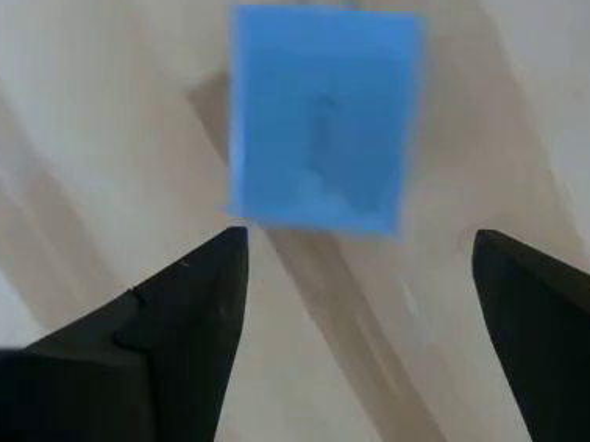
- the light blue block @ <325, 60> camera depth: 0.119 m
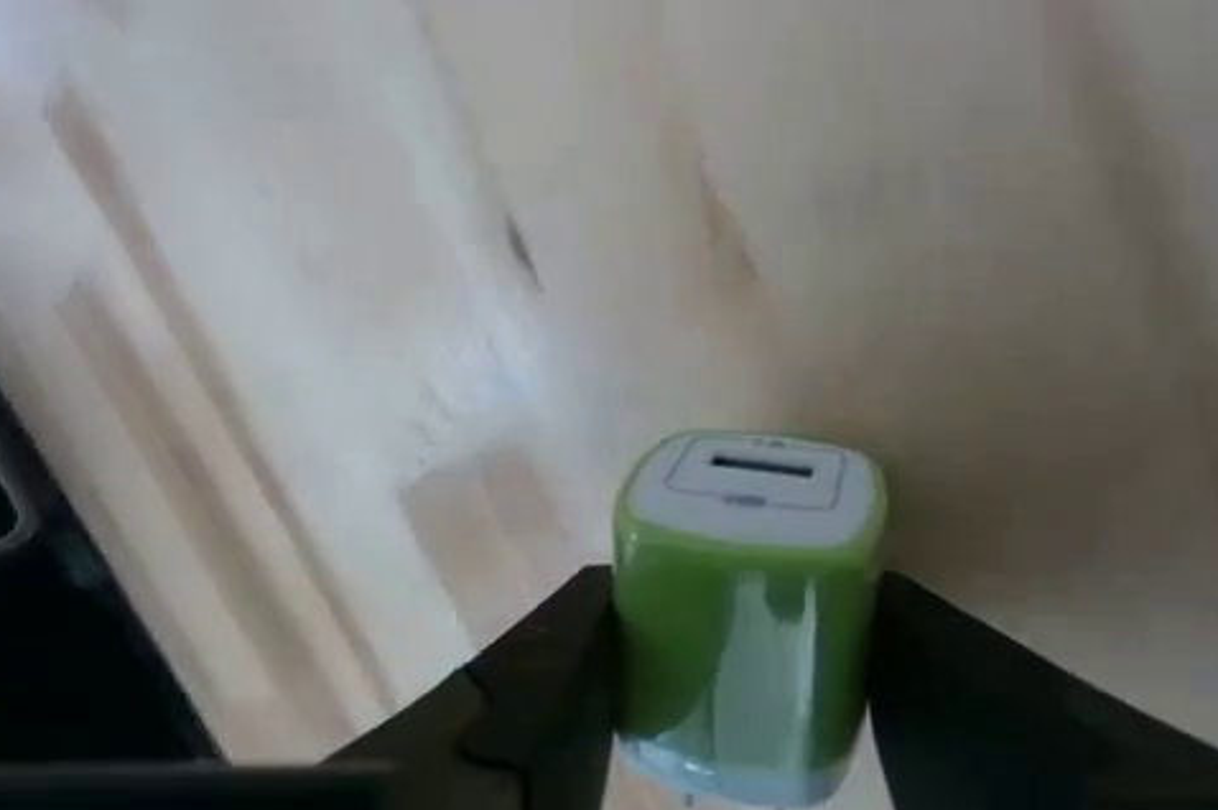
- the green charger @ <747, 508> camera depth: 0.089 m
